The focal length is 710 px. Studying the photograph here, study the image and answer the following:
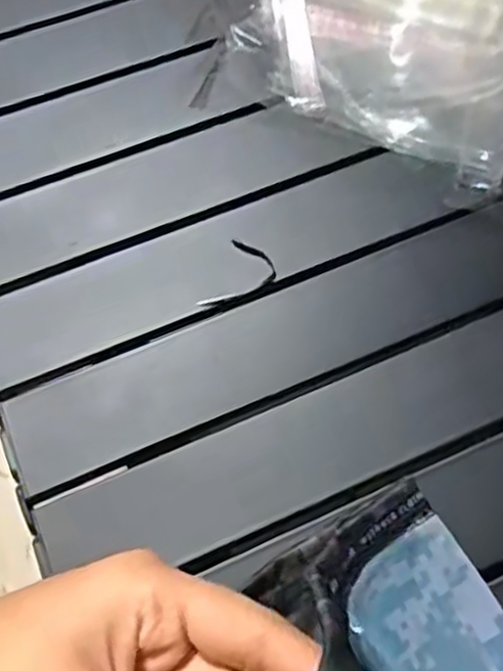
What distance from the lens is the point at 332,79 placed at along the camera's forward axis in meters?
0.42

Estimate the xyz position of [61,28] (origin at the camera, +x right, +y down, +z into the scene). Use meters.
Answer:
(-0.121, -0.198, 0.467)

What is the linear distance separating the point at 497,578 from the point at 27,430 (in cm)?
23.6

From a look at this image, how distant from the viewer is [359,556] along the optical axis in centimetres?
29.4

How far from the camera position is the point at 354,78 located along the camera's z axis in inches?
16.73

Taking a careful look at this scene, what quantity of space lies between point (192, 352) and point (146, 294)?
1.63 inches

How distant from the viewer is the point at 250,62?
0.44 metres

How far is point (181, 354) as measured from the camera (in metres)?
0.37

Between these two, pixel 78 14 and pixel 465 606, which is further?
pixel 78 14

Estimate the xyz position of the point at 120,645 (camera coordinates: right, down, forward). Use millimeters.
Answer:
(-34, 82, 191)

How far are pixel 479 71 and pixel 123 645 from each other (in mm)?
374

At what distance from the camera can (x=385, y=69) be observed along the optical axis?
43.2 cm

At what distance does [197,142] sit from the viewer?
427 mm

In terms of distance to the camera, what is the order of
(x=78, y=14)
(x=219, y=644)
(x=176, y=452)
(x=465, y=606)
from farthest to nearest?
(x=78, y=14)
(x=176, y=452)
(x=465, y=606)
(x=219, y=644)

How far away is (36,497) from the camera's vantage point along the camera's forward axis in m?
0.35

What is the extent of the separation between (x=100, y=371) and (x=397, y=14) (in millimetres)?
289

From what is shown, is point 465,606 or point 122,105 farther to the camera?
point 122,105

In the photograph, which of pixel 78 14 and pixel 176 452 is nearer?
pixel 176 452

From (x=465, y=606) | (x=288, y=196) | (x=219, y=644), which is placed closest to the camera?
(x=219, y=644)

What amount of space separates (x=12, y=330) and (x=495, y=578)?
0.27 meters

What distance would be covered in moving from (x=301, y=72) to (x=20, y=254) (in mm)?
195

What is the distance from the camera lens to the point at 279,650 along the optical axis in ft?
0.62

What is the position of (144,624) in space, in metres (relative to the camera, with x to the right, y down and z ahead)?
(-0.028, 0.077, 0.193)
